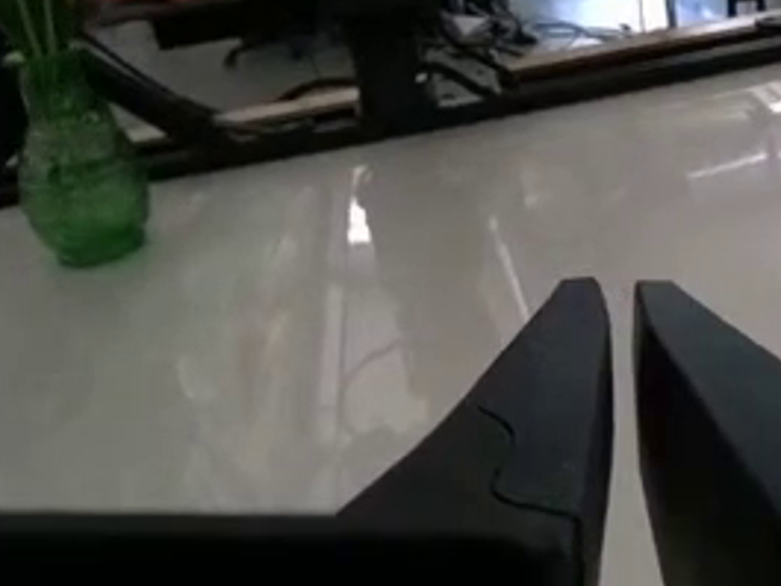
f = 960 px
- If one arm comes in from the left edge of the photo and another from the right, which arm is farther from the green vase, right or left?
- Right
- Turned upside down by a half turn, would the image show the green vase in its left half?
- No
